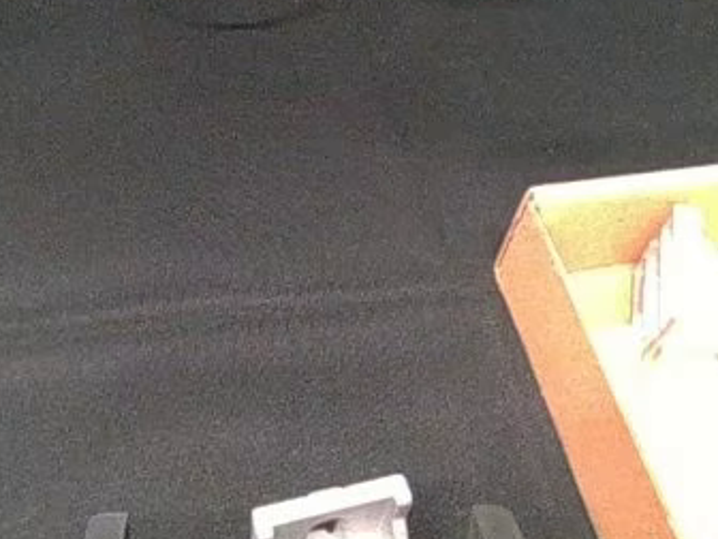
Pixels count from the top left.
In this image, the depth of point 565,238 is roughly 10 inches.
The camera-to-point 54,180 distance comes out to 11 inches.
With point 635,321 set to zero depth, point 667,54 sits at 3 inches.
